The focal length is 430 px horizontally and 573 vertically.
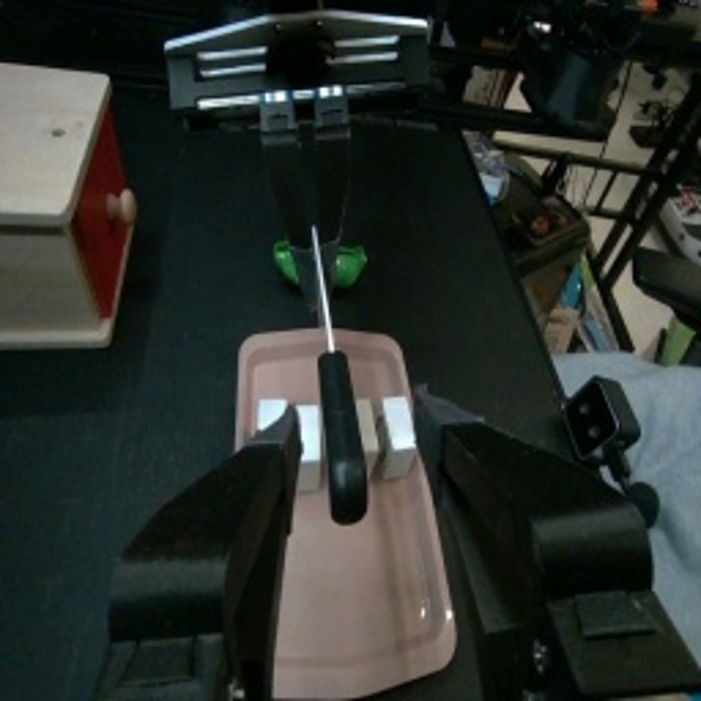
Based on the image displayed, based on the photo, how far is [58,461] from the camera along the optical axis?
319 mm

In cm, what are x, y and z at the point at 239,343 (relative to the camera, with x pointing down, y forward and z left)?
(-0.7, 39.7, 10.4)

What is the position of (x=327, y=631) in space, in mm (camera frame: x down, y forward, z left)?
(139, 284, 16)

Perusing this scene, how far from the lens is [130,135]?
527 millimetres

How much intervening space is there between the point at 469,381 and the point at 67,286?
35.3 cm

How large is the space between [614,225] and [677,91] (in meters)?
2.743

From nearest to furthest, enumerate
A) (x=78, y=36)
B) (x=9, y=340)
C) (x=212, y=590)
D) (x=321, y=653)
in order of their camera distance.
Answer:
(x=212, y=590) → (x=321, y=653) → (x=9, y=340) → (x=78, y=36)

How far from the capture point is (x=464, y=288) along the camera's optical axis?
47.6 cm

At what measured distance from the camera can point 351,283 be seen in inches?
17.21

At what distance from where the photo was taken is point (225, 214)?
483mm

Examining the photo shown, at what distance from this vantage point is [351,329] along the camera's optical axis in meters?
0.425

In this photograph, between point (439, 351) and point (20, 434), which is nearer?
point (20, 434)

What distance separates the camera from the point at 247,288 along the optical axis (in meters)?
0.433

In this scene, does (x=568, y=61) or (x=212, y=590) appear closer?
(x=212, y=590)

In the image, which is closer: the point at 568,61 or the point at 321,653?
the point at 321,653

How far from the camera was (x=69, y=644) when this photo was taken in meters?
0.266

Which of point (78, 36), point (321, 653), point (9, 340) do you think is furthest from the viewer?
point (78, 36)

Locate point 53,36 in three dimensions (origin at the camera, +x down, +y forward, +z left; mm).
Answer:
(-347, 621, 435)

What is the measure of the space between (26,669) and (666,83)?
4.853 m

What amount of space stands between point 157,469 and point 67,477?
0.207 ft

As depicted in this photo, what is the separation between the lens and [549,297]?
1.012 metres

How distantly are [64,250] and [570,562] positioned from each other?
1.195 feet

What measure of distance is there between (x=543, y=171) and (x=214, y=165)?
0.822 m
